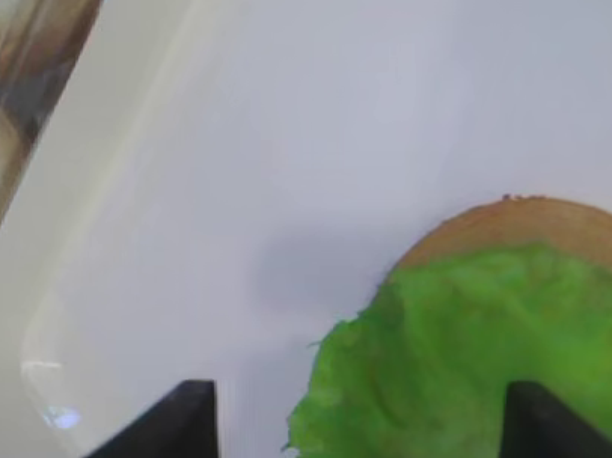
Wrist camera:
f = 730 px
The along-axis distance from the fingertips to the leaf at pixel [451, 413] works out to 0.04m.
To grasp the leaf at pixel [451, 413], the jaws have to slide right.
